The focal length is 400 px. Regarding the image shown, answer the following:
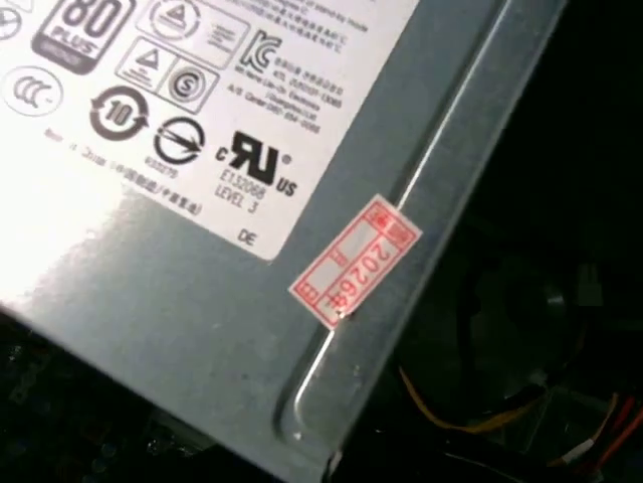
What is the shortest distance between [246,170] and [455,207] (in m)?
0.024

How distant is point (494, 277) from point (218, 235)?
18.1cm

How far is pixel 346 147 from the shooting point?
0.152ft

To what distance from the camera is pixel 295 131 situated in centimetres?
4.7

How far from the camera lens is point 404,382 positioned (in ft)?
0.527

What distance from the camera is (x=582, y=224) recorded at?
15.9cm

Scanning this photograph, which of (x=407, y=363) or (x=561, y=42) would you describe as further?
(x=407, y=363)

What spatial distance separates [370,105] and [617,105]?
0.092 meters

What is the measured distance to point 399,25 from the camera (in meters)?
0.049

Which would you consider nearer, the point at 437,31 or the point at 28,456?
the point at 437,31

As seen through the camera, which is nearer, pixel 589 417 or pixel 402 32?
pixel 402 32

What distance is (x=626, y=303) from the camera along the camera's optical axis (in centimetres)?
18.8

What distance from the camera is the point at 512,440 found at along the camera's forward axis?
18.3 cm

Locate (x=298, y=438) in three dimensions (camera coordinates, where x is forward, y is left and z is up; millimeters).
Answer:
(42, 2, -20)

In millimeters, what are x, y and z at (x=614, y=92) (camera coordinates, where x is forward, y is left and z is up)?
(99, -74, 39)

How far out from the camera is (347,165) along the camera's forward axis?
0.046 m

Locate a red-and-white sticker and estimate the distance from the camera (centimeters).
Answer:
(355, 263), 4.4 centimeters

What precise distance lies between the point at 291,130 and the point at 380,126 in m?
0.010
